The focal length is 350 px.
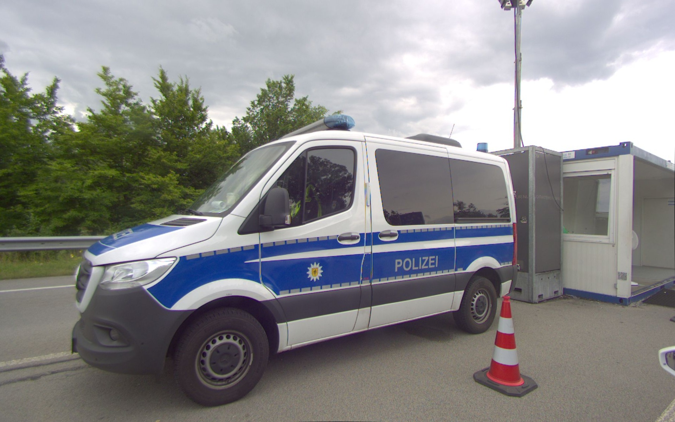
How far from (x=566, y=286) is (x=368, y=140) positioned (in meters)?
5.73

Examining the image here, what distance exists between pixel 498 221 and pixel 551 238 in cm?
285

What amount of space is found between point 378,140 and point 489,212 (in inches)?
80.1

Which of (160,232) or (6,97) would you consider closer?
(160,232)

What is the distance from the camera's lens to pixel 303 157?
181 inches

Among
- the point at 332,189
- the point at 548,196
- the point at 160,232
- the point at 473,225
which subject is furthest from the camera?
the point at 548,196

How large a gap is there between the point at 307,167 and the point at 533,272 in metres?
4.47

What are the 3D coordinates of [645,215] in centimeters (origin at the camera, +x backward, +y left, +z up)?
(-1050, -926, -4)

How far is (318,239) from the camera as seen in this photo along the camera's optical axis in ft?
10.6

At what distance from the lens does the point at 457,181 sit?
186 inches

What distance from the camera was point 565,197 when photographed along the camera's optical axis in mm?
10296

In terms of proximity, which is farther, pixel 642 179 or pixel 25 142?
pixel 25 142

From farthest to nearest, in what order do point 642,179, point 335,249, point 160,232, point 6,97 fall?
point 6,97
point 642,179
point 335,249
point 160,232

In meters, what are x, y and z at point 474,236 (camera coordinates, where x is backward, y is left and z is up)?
(-4.38, -1.70, -0.28)

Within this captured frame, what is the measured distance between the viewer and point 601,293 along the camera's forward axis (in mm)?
6361

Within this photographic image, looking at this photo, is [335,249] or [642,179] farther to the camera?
[642,179]

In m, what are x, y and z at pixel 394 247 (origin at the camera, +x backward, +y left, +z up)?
(-3.63, -0.57, -0.34)

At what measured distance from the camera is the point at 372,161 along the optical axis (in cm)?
354

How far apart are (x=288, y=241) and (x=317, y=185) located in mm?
1566

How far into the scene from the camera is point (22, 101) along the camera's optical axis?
13.8m

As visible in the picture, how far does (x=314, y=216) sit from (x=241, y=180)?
1.10m

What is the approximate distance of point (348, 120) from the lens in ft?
11.5

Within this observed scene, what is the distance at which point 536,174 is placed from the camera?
20.1 ft
